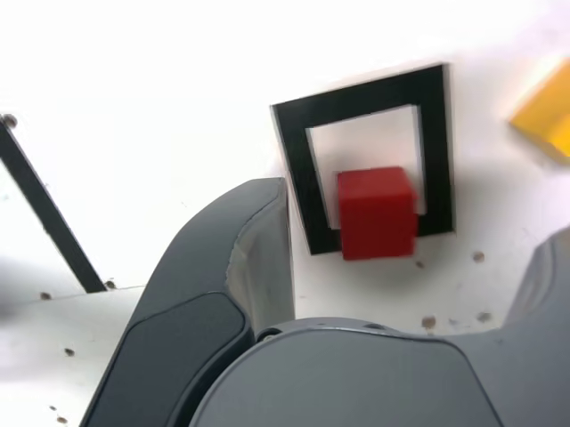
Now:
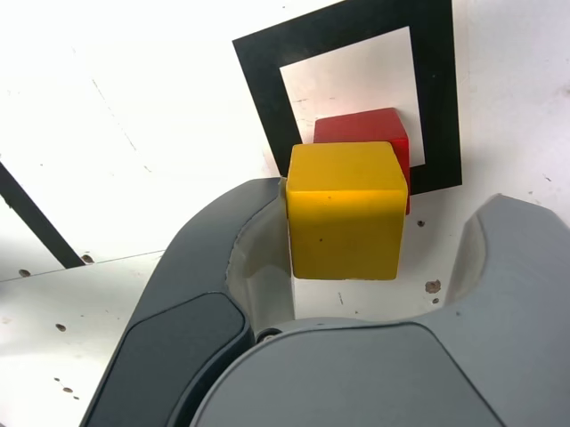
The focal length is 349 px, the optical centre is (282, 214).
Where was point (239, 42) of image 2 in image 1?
[275, 106]
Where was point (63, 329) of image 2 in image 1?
[71, 354]
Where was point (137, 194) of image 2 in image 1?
[167, 227]
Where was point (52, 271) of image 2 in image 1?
[72, 296]
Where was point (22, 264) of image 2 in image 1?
[45, 287]
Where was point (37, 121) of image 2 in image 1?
[89, 159]
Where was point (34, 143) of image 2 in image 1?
[81, 177]
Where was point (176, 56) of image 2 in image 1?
[220, 114]
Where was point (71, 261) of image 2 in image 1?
[94, 287]
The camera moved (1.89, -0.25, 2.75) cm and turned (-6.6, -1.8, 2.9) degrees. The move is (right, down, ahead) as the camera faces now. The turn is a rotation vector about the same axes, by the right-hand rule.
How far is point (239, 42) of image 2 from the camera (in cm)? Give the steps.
Match in image 1: (275, 106)
Lens distortion: small
With the camera's turn undone = (275, 106) rotated by (6.6, 1.8, -2.9) degrees = (279, 60)
Shift in x = 279 - 239 = 40 px
Pixels from centre = 279 - 282 = -3 px
Depth = (focal length * move right - pixels from centre * move ahead) / shift = (349 * 1.89 - (-3) * 2.75) / 40 = (659.61 - (-8.25)) / 40 = 667.86 / 40 = 16.7 cm
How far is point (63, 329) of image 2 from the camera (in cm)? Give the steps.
Match in image 1: (71, 354)
Lens distortion: small
With the camera's turn undone = (71, 354) rotated by (6.6, 1.8, -2.9) degrees = (99, 317)
Shift in x = 99 - 63 = 36 px
Pixels from centre = 99 - 282 = -183 px
Depth = (focal length * move right - pixels from centre * move ahead) / shift = (349 * 1.89 - (-183) * 2.75) / 36 = (659.61 - (-503.25)) / 36 = 1162.86 / 36 = 32.3 cm
